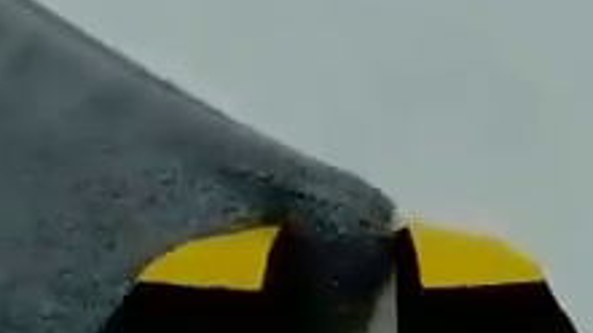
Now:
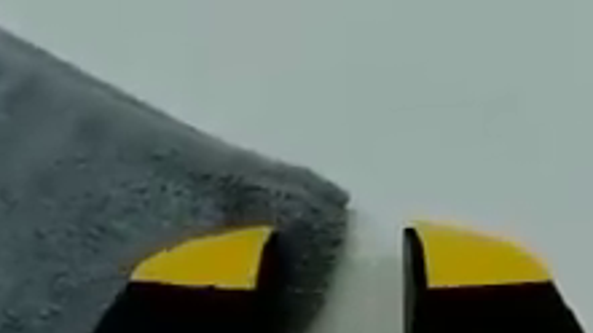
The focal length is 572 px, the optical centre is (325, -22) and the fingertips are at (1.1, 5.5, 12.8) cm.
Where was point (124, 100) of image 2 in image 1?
[144, 78]
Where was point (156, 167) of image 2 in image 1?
[182, 158]
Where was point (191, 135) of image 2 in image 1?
[221, 124]
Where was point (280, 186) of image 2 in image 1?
[327, 194]
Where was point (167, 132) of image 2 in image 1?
[193, 118]
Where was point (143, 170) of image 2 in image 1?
[166, 159]
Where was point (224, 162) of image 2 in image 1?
[259, 158]
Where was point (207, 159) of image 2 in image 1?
[240, 153]
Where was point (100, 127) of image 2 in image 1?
[116, 106]
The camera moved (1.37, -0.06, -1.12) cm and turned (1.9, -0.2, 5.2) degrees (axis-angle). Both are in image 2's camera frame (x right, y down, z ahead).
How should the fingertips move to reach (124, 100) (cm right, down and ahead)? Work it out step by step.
In image 1: (144, 78)
Lens distortion: too large to triangulate
Estimated depth ≈ 18.0 cm
Right of the camera ≈ -6.7 cm
Down from the camera ≈ 4.1 cm
From the fingertips = (right, down, depth) − fingertips = (-6.7, 4.1, 18.0) − (1.1, 5.5, 12.8) = (-7.8, -1.4, 5.2) cm
Between the fingers? no
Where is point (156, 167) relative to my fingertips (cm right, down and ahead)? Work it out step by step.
In image 1: (182, 158)
Lens distortion: too large to triangulate
Estimated depth ≈ 15.6 cm
Right of the camera ≈ -5.0 cm
Down from the camera ≈ 5.6 cm
From the fingertips = (right, down, depth) − fingertips = (-5.0, 5.6, 15.6) − (1.1, 5.5, 12.8) = (-6.1, 0.1, 2.8) cm
Between the fingers? no
